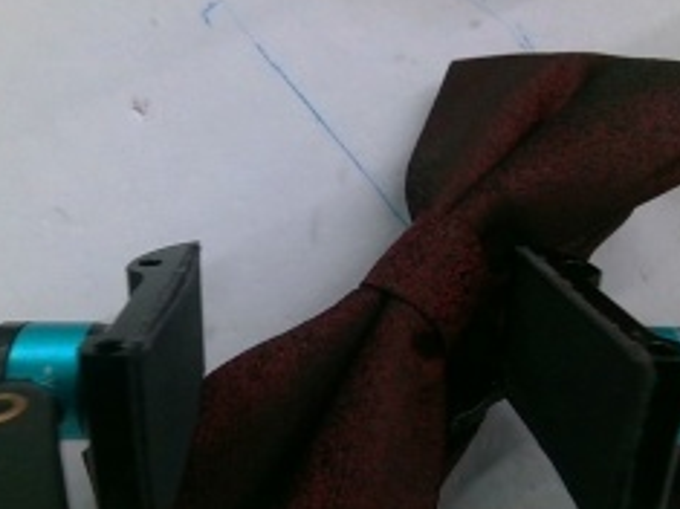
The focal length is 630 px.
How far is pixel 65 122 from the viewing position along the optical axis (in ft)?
0.468

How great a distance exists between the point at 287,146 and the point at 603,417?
90mm

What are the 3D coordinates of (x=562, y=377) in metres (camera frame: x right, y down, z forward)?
(0.027, 0.015, 0.080)

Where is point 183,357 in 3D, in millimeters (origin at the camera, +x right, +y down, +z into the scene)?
(-21, 14, 83)

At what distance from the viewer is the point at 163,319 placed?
0.244ft

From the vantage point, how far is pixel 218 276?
124 mm

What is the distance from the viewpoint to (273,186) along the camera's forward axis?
0.134 metres

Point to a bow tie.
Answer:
(551, 160)

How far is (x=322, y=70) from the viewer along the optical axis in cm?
15.0

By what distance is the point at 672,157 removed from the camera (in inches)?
3.69

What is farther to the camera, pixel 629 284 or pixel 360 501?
pixel 629 284

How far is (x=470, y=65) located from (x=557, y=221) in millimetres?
44

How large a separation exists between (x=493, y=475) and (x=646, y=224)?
0.061m

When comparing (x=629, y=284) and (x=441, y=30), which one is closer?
(x=629, y=284)

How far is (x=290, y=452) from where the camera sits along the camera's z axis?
0.286 feet

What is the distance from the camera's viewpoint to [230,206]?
0.432 ft

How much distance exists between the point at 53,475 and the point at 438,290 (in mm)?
56

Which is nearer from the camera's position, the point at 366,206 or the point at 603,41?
the point at 366,206
